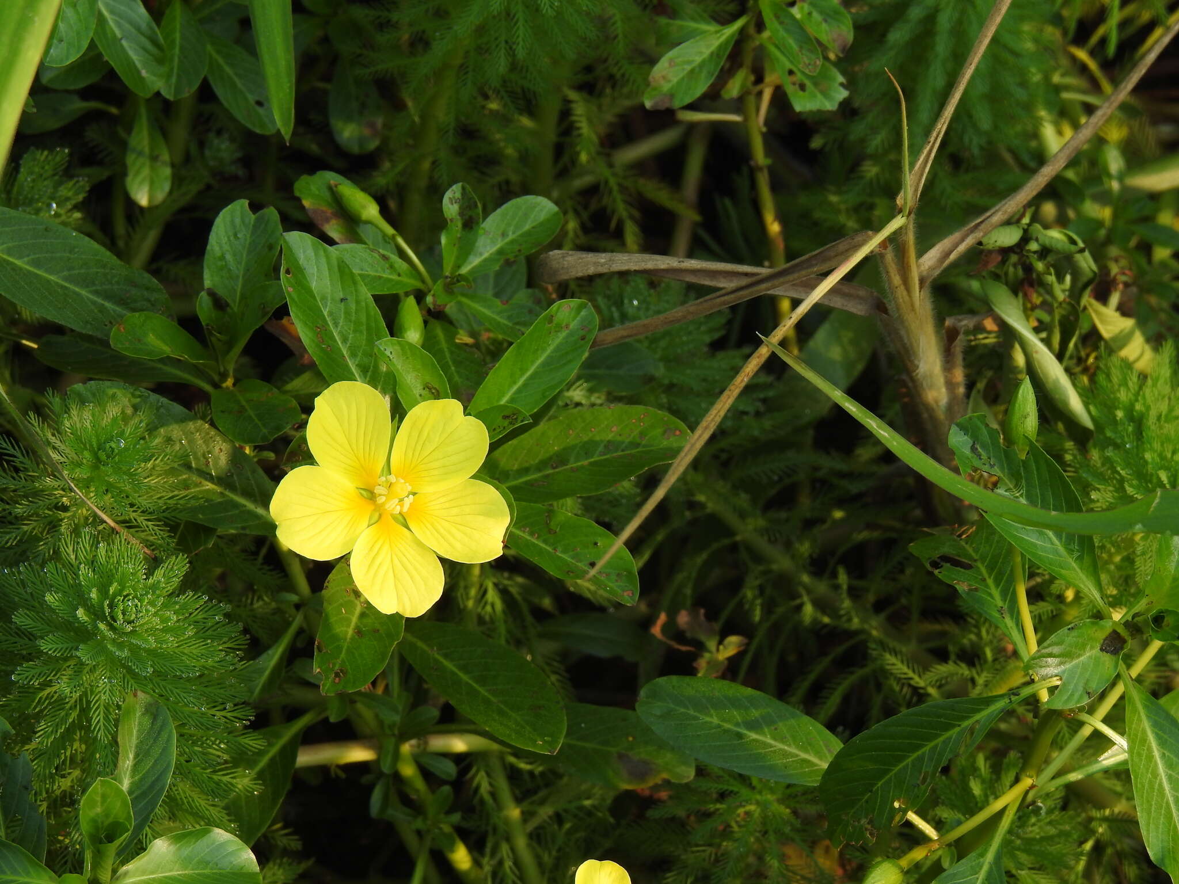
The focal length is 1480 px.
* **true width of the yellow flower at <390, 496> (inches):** 2
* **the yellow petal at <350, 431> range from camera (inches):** 12
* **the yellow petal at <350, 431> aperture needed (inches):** 1
